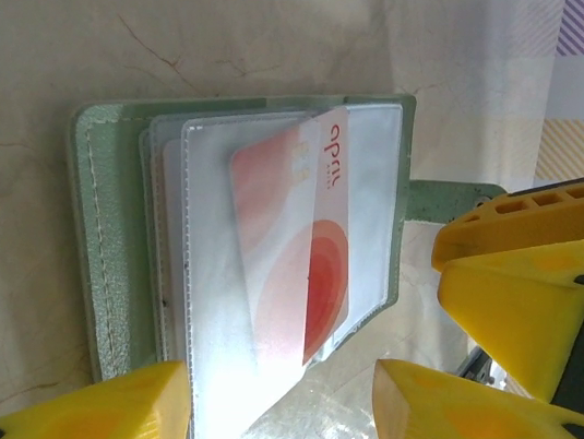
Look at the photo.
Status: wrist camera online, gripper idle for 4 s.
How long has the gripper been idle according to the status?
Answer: 4 s
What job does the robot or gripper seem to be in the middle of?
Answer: Handling a card in a card holder
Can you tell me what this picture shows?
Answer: Yellow gripper fingers hover around an open green card holder with clear plastic sleeves and a white and red-orange card, all on a marbled surface.
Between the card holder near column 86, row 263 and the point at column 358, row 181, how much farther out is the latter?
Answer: My estimate is 0.078 meters.
